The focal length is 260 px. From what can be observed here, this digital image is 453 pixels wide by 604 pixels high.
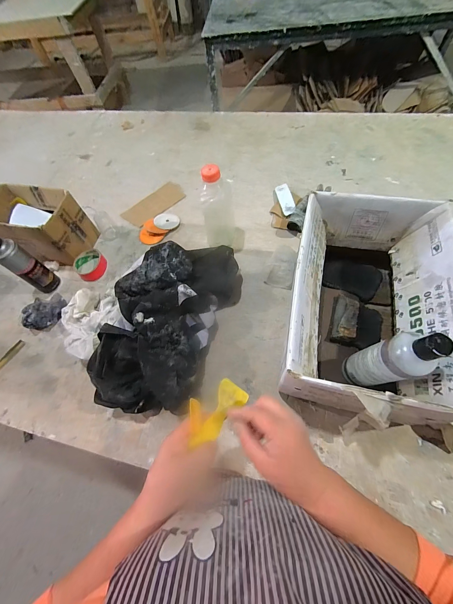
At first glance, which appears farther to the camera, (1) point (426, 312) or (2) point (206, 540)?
(1) point (426, 312)

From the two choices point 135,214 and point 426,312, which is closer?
point 426,312

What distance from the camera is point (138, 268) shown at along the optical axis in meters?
0.553

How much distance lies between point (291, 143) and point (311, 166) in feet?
0.417

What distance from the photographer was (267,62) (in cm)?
156.5

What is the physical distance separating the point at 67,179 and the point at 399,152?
3.695ft

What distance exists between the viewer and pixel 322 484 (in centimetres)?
29.8

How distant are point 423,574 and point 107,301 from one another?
2.169 feet

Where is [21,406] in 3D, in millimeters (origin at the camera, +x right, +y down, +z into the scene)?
(-455, 231, 567)

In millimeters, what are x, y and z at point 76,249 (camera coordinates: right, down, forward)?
(-419, -146, 716)

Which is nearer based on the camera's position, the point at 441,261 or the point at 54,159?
the point at 441,261

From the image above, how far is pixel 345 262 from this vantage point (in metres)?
0.612

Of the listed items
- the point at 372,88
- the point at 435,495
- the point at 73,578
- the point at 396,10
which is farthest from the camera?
the point at 372,88

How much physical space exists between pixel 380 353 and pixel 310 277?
169mm

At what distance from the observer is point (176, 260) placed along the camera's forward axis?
567mm

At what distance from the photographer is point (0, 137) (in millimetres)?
1134

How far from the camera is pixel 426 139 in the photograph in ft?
2.679

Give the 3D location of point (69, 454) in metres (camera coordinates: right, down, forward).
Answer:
(-0.730, 0.709, 1.188)

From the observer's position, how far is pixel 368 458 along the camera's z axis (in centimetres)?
46.1

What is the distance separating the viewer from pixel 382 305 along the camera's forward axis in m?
0.565

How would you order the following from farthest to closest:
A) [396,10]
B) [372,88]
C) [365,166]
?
[372,88], [396,10], [365,166]

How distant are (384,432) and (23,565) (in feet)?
5.038

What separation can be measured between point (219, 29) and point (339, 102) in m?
0.875
